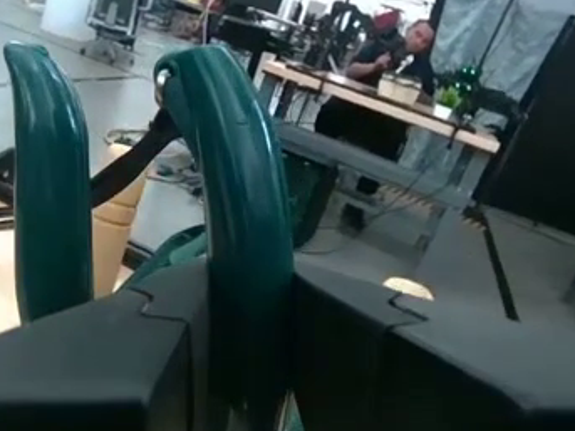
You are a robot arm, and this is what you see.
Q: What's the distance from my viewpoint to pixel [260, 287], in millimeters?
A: Roughly 89 mm.
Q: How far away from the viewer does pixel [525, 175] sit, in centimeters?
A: Approximately 473.7 cm.
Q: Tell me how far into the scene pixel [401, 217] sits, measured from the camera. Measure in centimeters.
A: I'd say 407.3 cm.
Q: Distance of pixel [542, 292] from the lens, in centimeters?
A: I'd say 361.8 cm.
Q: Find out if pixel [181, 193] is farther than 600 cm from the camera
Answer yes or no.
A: No.
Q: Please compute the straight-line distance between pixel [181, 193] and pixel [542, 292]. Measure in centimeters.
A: Approximately 227.3 cm.
